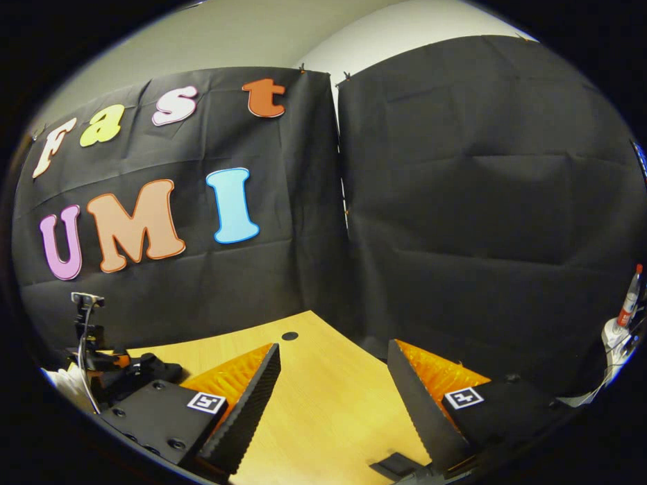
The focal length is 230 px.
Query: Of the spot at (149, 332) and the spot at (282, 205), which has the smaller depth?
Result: the spot at (149, 332)
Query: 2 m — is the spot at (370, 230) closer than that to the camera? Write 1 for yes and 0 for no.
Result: 1
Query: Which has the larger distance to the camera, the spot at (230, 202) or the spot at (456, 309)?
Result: the spot at (230, 202)
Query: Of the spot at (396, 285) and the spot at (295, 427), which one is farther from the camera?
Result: the spot at (396, 285)
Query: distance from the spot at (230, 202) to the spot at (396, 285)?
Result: about 0.798 m
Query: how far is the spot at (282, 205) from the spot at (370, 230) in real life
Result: about 0.415 m
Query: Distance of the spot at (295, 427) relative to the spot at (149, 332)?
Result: about 0.706 m
